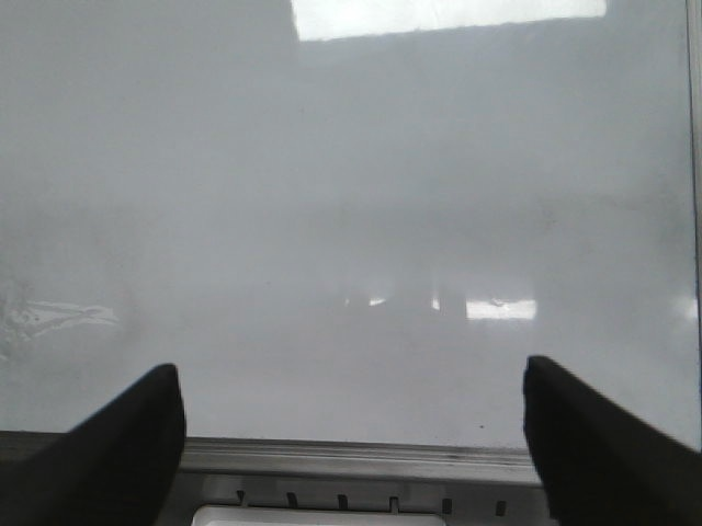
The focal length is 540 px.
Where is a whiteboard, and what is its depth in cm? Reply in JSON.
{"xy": [328, 164], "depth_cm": 31.3}
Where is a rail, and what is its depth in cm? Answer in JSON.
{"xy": [362, 456], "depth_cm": 30.6}
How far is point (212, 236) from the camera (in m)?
0.320
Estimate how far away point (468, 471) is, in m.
0.298
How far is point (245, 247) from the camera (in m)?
0.318
